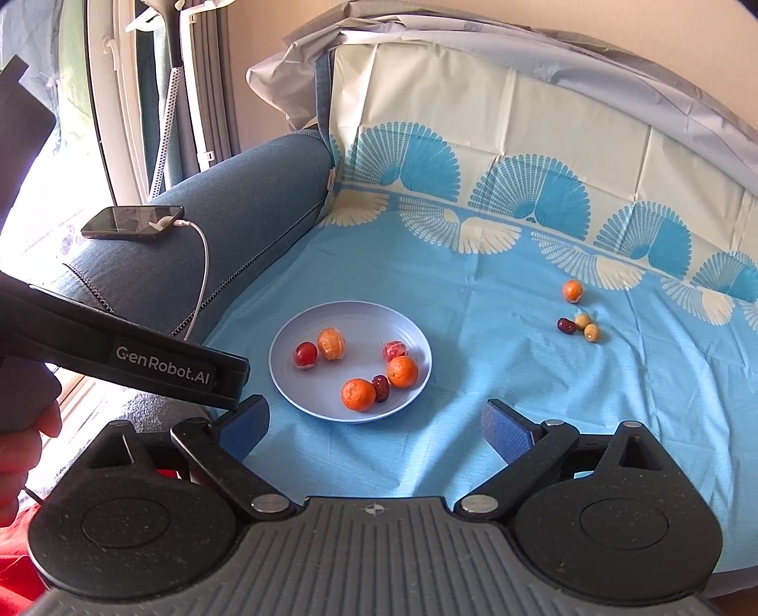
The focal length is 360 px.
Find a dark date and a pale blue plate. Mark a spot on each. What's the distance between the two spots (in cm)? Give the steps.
Dark date: pixel (565, 326), depth ≈ 49.0 cm
Pale blue plate: pixel (360, 322), depth ≈ 49.1 cm
Difference across the image ≈ 31.1 cm
Depth difference = 49.1 − 49.0 = 0.1 cm
Distance = √(difference across the image² + depth difference²) = √(31.1² + 0.1²) = 31.1 cm
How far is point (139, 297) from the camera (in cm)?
35.3
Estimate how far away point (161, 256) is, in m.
0.385
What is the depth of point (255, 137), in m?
1.037
